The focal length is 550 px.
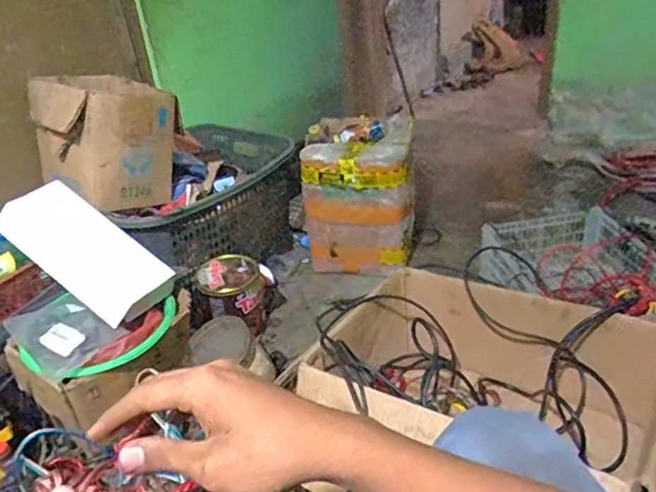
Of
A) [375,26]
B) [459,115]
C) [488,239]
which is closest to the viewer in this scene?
[488,239]

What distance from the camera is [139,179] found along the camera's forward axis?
118.7 cm

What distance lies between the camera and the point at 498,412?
42.4 centimetres

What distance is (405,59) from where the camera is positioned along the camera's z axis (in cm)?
247.9

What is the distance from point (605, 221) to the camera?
1216 millimetres

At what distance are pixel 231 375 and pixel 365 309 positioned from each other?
2.153 ft

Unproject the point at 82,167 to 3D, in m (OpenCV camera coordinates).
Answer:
(-0.502, -0.160, 1.118)

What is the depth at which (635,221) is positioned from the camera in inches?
53.41

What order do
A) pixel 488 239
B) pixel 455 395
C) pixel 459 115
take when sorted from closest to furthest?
pixel 455 395
pixel 488 239
pixel 459 115

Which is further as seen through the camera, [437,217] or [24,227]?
[437,217]

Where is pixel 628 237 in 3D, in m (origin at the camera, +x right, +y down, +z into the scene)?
(0.636, -0.019, 1.157)

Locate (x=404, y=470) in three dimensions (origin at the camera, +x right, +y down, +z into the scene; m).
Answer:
(0.044, 0.129, 0.315)

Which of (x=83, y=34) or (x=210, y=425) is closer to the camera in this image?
(x=210, y=425)

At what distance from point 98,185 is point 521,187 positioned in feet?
4.01

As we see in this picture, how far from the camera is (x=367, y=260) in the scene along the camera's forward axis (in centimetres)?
139.4

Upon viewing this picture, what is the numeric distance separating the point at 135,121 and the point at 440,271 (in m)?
0.69

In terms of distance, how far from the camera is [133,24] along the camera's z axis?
1.39 m

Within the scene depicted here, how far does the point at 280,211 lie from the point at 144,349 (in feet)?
2.20

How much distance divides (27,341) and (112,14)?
2.722 feet

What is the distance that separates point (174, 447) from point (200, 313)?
0.88 meters

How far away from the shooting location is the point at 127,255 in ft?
3.43

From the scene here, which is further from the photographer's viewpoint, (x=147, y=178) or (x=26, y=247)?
(x=147, y=178)

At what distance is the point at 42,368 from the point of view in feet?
3.09
